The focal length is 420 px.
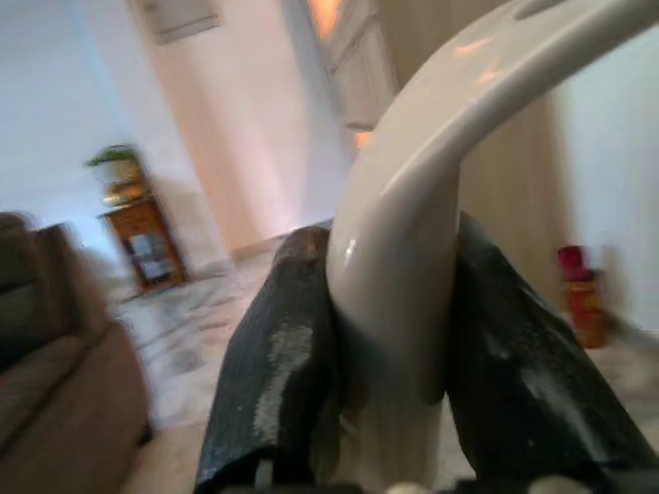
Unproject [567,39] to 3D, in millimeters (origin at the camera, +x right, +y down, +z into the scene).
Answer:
(39, -33, 69)

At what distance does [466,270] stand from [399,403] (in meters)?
0.027

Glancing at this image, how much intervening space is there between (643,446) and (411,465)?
1.53 inches

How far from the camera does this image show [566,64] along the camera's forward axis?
0.072 m

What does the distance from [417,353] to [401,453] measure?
0.025 m

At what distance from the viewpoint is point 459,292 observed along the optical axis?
66 mm

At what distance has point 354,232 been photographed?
0.062 meters

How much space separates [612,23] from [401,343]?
6.2 centimetres

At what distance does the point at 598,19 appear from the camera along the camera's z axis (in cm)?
6.7

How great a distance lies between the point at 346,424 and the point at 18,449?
1.075m

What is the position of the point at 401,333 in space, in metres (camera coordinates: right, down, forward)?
(0.011, 0.015, 0.066)

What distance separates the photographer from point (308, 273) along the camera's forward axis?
70mm

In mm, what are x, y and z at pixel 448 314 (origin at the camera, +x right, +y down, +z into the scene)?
(19, 12, 67)

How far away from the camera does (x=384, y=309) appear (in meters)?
0.064

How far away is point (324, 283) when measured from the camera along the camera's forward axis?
0.224ft

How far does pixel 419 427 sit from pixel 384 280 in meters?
0.033

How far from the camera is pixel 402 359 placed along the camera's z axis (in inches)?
2.70

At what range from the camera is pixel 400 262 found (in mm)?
61
